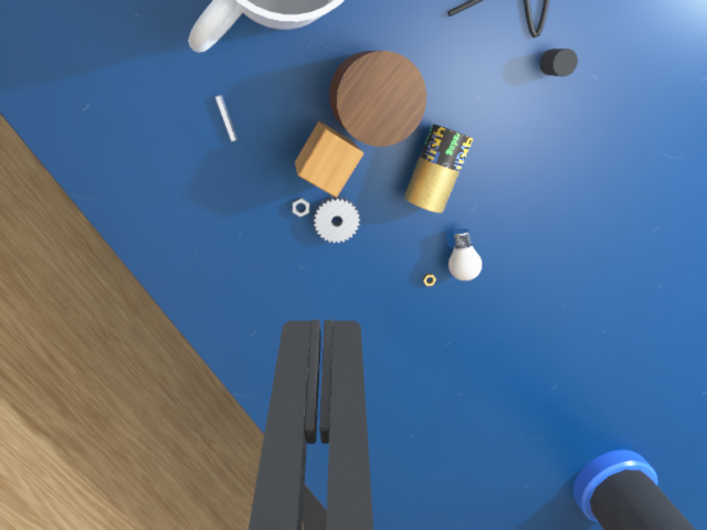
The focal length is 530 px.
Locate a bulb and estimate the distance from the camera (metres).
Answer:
[464,257], 0.436 metres

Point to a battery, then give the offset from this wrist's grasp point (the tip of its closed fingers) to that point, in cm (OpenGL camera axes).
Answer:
[438, 168], offset (7.1, 8.8, -26.3)

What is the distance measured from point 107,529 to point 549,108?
680mm

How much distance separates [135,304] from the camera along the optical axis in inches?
39.69

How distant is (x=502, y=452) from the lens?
0.555 m

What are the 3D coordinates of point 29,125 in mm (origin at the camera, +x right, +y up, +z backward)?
(-229, 98, -371)

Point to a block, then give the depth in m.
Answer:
[327, 159], 0.363 m

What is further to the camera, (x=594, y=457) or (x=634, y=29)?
(x=594, y=457)

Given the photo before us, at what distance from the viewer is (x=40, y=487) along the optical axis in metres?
0.586

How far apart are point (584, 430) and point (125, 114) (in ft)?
1.745

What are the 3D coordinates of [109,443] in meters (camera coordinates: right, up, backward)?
(-0.339, -0.248, -0.732)

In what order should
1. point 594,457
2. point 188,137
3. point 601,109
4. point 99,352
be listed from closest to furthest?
point 188,137, point 601,109, point 594,457, point 99,352

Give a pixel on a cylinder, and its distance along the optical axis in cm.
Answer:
(378, 97), 35.4 cm

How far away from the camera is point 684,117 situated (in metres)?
0.443

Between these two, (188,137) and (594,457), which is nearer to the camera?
(188,137)

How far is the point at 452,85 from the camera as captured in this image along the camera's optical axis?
15.93 inches

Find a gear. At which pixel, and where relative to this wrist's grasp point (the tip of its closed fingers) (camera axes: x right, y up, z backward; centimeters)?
(337, 228), offset (-0.5, 4.5, -29.1)

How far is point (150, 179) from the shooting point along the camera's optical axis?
1.303 feet

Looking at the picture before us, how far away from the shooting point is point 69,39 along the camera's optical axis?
355 millimetres

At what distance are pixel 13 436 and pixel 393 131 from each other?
1.790 feet

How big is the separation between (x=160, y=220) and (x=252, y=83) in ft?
0.416

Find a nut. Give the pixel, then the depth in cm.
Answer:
(303, 211), 42.0 cm

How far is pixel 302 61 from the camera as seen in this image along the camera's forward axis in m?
0.382
